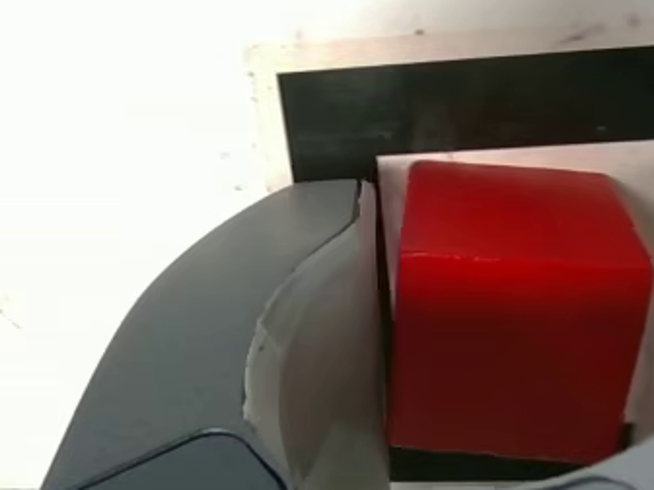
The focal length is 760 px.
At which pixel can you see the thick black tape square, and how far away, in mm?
(542,100), 144 mm

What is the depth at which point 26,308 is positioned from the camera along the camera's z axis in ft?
0.60

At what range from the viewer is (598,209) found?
0.438ft

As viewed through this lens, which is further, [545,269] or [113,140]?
[113,140]

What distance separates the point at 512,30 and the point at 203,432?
98mm

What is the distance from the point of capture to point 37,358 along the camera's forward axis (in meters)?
0.19

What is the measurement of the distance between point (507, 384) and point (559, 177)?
4.7cm

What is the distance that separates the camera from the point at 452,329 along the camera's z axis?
11.9 centimetres

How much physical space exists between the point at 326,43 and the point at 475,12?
0.03 m

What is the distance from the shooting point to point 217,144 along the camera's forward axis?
158mm

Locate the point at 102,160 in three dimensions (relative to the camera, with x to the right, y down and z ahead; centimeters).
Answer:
(-4.7, -1.8, 16.4)

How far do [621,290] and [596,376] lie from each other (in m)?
0.01

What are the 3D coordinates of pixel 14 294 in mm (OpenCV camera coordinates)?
(-74, 12, 183)

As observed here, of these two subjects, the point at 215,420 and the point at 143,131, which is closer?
the point at 215,420

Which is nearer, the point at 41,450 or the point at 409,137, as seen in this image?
the point at 409,137

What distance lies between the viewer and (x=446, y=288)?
11.7 centimetres

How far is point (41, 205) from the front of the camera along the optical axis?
17.1cm

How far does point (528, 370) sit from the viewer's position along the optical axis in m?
0.12
